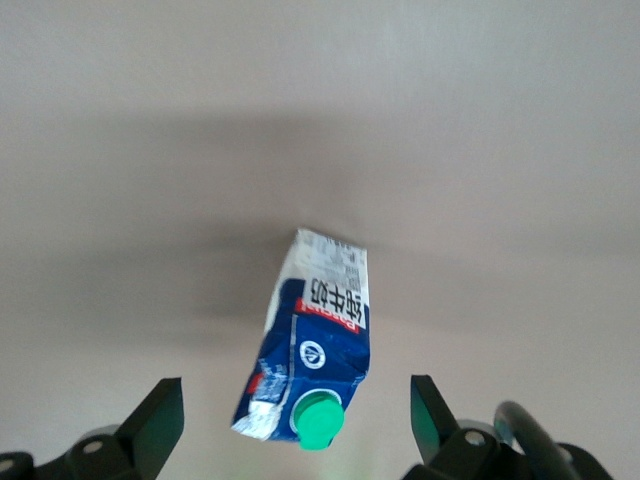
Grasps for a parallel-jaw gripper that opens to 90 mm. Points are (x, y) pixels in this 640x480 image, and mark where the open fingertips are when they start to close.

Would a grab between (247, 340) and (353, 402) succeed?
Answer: Yes

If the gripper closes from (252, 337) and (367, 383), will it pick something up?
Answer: Yes

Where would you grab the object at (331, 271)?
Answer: [[232, 371], [369, 386]]

